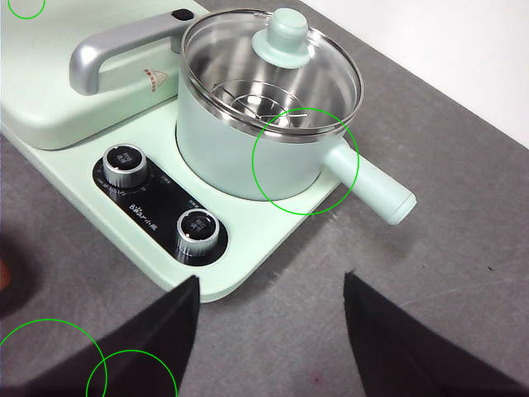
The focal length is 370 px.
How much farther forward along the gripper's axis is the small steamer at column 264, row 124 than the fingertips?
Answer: The small steamer at column 264, row 124 lies ahead of the gripper tips, along the gripper axis, by 166 mm.
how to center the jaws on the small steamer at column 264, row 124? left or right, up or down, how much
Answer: The lateral and vertical move bringing the gripper in line with the small steamer at column 264, row 124 is 5 mm left and 24 mm up.
